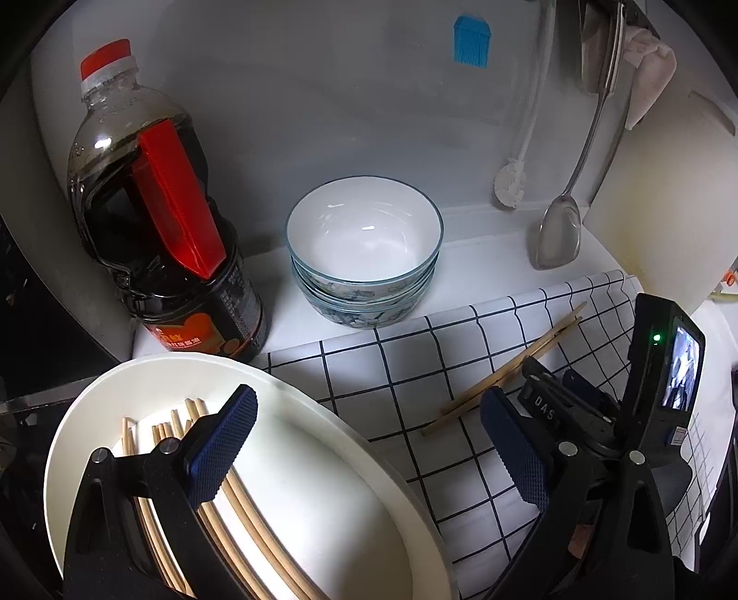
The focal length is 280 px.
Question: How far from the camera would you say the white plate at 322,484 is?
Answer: Approximately 5.9 in.

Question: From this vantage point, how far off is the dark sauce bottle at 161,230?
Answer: 5.1 in.

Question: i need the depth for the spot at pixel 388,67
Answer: It's roughly 6.7 in from the lens.

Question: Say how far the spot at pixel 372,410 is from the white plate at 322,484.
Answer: It's about 2.7 in.

